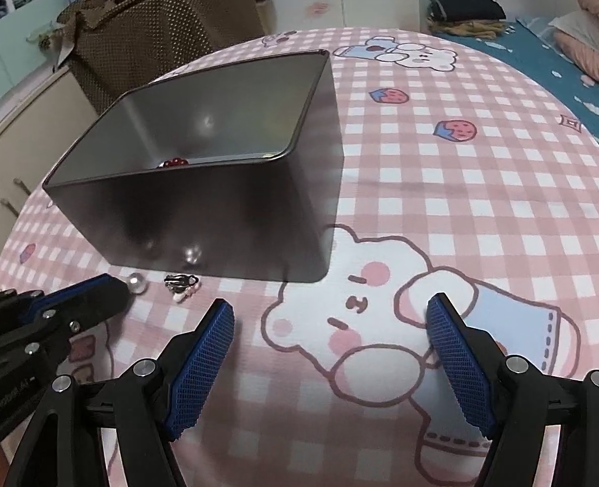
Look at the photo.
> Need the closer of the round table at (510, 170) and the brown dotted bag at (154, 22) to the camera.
The round table.
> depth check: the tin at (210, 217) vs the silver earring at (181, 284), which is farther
The silver earring, I'd say.
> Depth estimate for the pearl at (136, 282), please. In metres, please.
The pearl at (136, 282) sits about 0.162 m away.
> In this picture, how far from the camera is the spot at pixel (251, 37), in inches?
The spot at pixel (251, 37) sits about 37.4 in away.
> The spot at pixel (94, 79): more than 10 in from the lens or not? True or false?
True.
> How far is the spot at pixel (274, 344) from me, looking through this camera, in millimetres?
Estimated at 126 mm.
